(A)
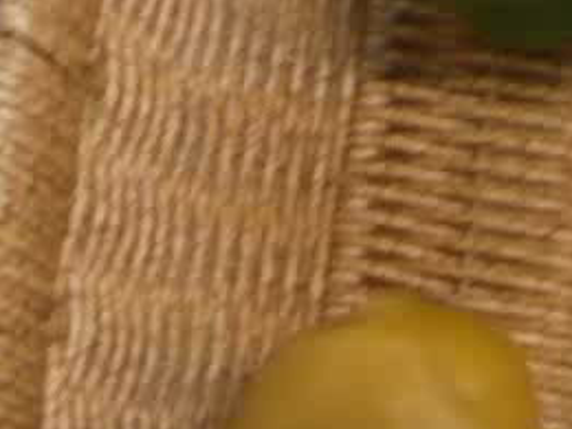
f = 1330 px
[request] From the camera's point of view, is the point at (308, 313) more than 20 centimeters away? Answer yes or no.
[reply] yes
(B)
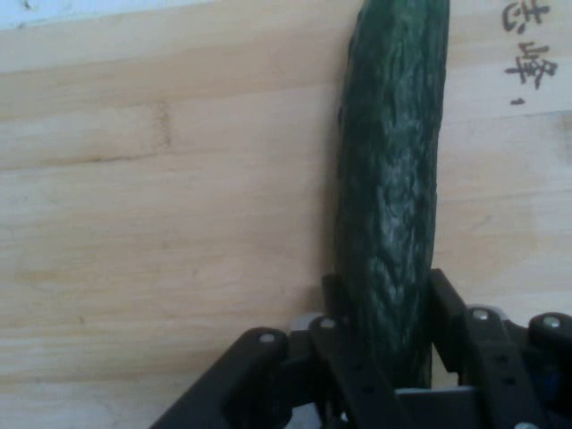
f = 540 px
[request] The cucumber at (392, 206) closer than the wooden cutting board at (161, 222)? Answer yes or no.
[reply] yes
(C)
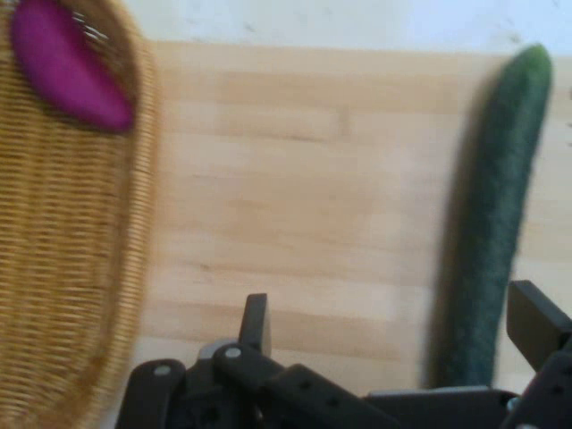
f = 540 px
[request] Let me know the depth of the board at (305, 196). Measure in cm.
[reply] 36.9
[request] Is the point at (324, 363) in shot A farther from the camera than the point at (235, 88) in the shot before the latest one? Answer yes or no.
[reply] no
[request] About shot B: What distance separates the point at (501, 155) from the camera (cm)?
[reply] 22.6
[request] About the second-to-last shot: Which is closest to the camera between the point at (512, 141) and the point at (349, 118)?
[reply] point at (349, 118)
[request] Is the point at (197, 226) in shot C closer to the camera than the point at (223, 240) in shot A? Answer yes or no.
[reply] no
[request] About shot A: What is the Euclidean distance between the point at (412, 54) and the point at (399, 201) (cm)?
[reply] 3.0
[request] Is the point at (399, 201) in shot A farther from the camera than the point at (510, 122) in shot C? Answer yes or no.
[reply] no
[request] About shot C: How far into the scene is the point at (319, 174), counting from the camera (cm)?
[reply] 37.1
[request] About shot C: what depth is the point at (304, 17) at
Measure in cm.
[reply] 40.3
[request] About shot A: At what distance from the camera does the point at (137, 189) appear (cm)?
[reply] 24.6
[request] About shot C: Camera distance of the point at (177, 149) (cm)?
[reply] 38.2
